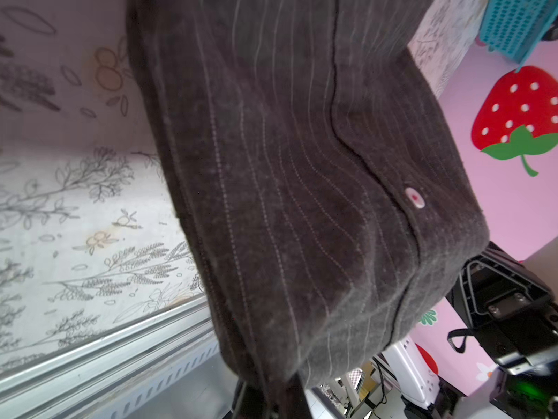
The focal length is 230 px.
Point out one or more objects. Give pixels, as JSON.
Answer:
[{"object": "striped cloth", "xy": [292, 181]}]

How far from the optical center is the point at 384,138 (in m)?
0.171

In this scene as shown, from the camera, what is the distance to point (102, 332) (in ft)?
0.489

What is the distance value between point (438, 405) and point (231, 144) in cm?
59.5

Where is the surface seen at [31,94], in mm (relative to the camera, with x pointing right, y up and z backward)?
(-83, 36, -77)

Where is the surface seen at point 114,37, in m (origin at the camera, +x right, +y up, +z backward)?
(-0.060, 0.059, -0.087)

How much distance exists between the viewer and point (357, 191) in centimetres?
10.7

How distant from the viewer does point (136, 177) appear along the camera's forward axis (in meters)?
0.117

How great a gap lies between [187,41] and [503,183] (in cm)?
74.4

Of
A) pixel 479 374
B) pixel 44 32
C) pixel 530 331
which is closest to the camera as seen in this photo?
pixel 44 32

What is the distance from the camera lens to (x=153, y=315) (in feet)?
0.590

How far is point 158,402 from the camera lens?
0.250 m

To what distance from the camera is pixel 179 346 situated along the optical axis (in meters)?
0.230

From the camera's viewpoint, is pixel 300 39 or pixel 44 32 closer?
pixel 44 32

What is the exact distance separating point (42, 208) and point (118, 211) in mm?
29

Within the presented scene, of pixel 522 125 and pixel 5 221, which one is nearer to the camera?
pixel 5 221

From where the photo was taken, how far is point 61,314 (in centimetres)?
12.1

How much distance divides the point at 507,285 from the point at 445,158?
116 millimetres
